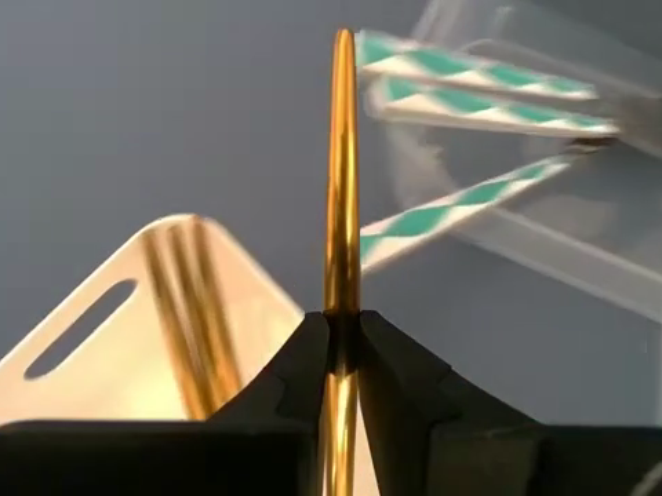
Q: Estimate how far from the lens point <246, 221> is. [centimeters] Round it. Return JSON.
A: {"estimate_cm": 25}
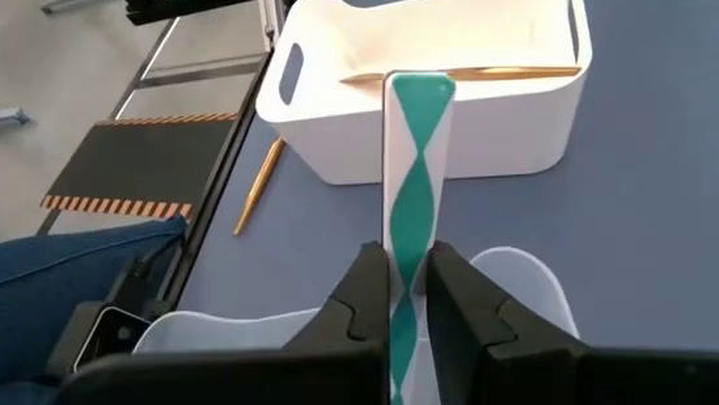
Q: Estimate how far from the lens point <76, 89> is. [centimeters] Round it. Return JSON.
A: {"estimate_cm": 237}
